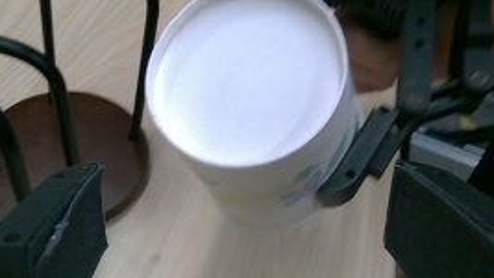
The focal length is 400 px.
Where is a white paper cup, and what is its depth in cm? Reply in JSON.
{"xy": [254, 104], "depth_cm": 10.4}
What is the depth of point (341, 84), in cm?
9.8
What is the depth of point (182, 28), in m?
0.115
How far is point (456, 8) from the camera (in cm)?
15.9
